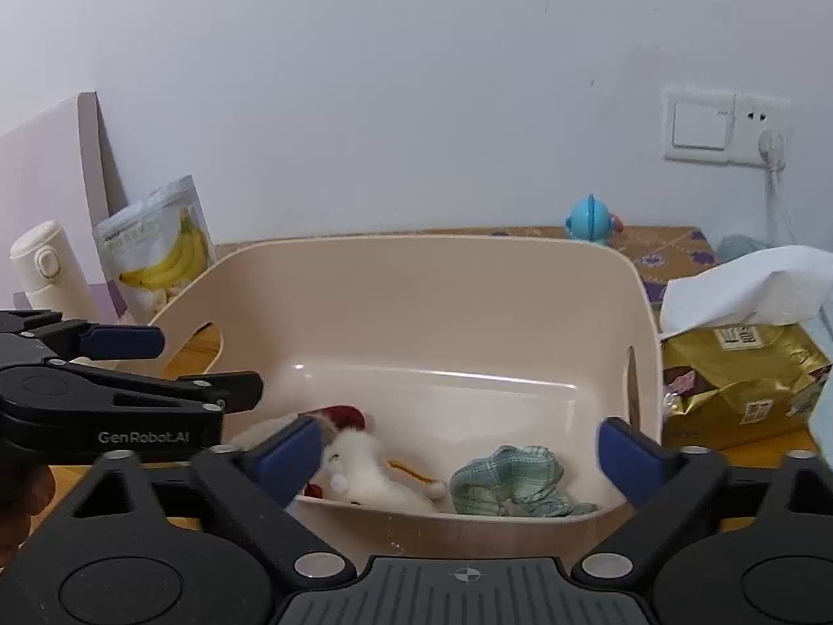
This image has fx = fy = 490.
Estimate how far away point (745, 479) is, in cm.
7.9
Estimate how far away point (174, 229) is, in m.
0.437
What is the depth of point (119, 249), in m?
0.399
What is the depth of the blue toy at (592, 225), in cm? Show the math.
True size ~ 4.9 cm
Edge pixels: (573, 207), (606, 239)
Size in the image = sqrt((606 - 573)**2 + (239 - 207)**2) = 46 px
Depth = focal length * true size / size in the image = 490 * 4.9 / 46 = 52.2 cm
